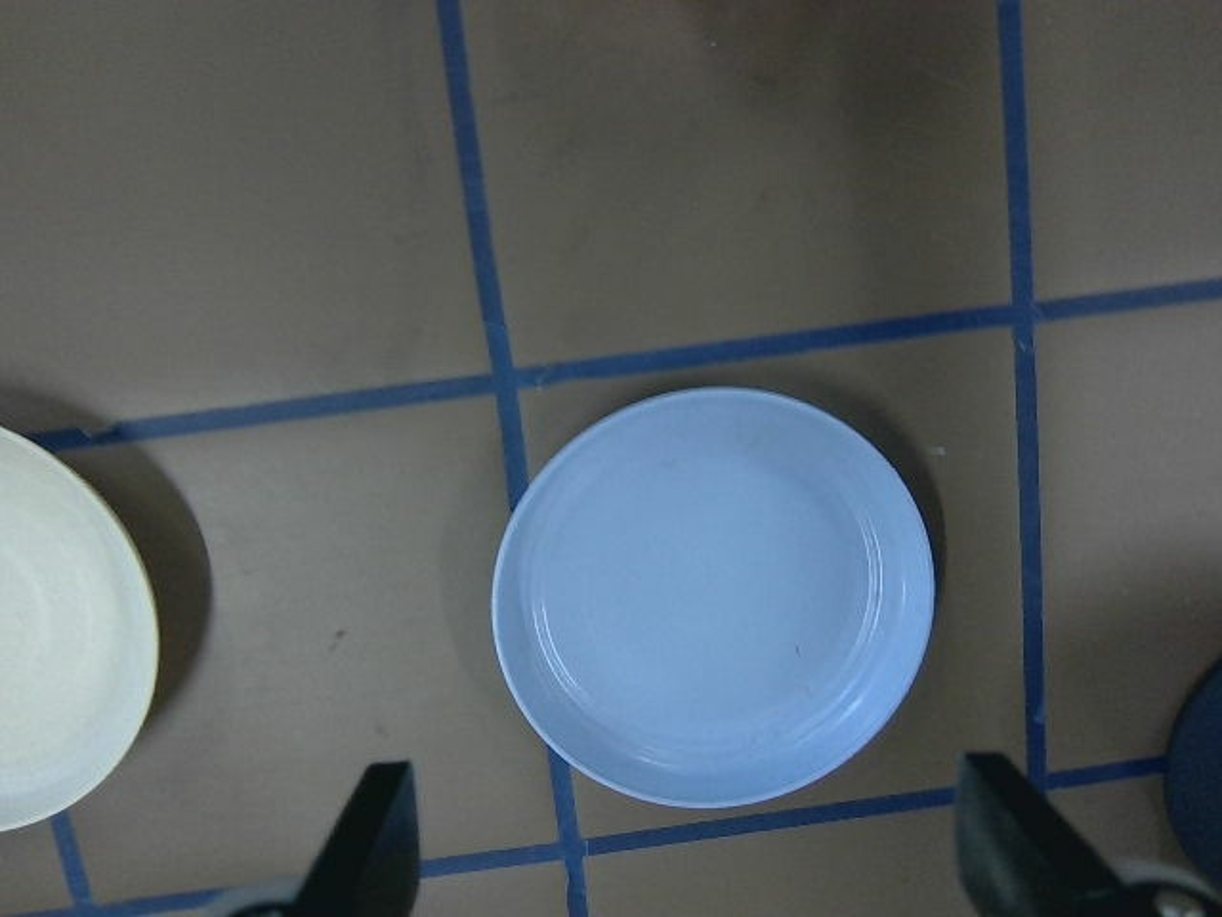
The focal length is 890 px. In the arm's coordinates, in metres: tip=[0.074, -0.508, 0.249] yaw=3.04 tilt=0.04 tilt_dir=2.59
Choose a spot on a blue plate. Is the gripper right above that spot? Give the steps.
Blue plate: pixel (715, 581)
Spot straight below the gripper: (624, 514)
Error right in the picture ~ 0.042 m
Error up in the picture ~ -0.035 m
Picture right, in the arm's axes = (cos(yaw), sin(yaw)) = (cos(3.04), sin(3.04)) = (-0.995, 0.101)
Picture up, in the arm's axes = (-sin(yaw), cos(yaw)) = (-0.101, -0.995)
Move = error right * picture right + error up * picture up = 0.042 * (-0.995, 0.101) + (-0.035) * (-0.101, -0.995) = (-0.038, 0.039) m
Target = tip + move = (0.074, -0.508) + (-0.038, 0.039) = (0.036, -0.469) m
Length of the move = sqrt((-0.038)**2 + 0.039**2) = 0.054 m
Lined up (within 0.02 m)? 0.054 >= 0.02, so no
